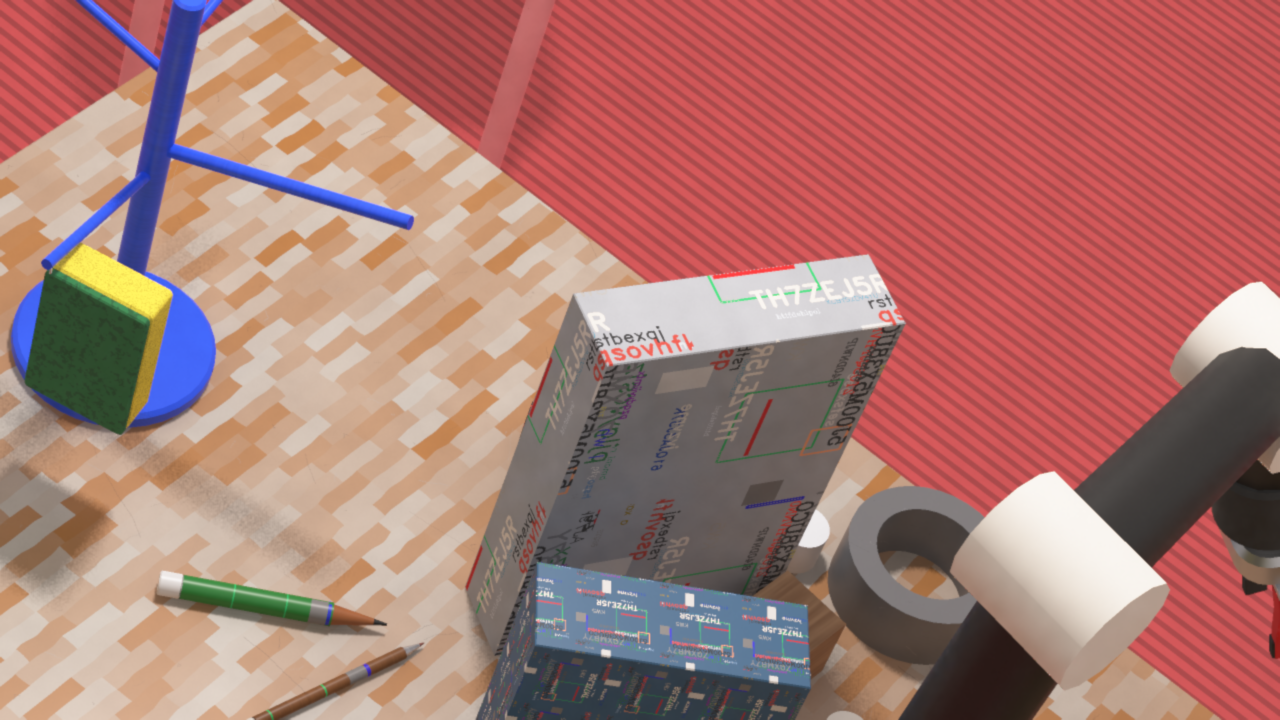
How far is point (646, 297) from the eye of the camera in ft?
6.586

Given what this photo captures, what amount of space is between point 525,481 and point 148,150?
0.315 meters

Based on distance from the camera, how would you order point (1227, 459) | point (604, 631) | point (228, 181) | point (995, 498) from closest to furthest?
point (1227, 459) < point (604, 631) < point (228, 181) < point (995, 498)

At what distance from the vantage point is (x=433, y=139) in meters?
2.471

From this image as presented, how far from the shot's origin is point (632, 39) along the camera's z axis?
3.808 m

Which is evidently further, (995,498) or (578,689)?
(995,498)

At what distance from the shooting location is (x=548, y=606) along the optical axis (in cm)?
194.3

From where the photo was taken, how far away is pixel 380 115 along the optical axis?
2.473m

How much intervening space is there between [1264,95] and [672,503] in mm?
2094

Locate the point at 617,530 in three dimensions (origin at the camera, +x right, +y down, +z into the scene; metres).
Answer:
(-0.014, 0.107, 2.114)

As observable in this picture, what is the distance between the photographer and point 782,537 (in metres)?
2.200

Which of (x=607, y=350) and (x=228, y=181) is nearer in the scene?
(x=607, y=350)

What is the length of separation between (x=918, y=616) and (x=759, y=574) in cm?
11.0

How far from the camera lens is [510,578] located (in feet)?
7.018

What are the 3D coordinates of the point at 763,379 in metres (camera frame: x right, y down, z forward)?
(0.075, 0.012, 2.040)

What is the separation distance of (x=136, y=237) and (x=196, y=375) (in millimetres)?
127

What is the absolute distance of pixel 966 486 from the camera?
3498 millimetres
